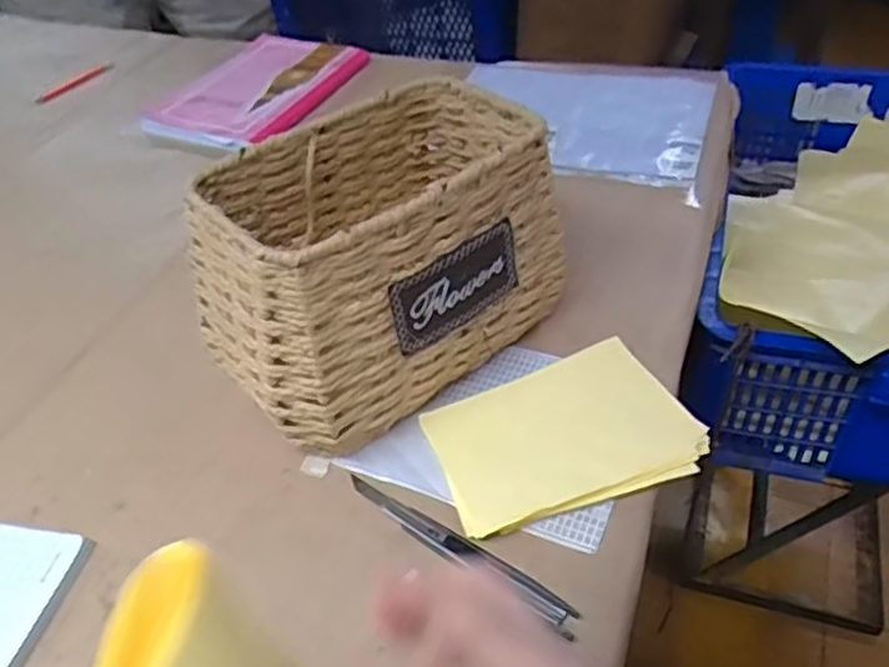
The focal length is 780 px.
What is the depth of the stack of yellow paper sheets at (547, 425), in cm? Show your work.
Opposite edges: (462, 529), (708, 428)
Actual span ≈ 18.5 cm
Span in pixels = √((708 - 462)² + (529 - 428)²) = 266 px
Depth = focal length · actual span / span in pixels = 780 · 18.5 / 266 = 54.2 cm
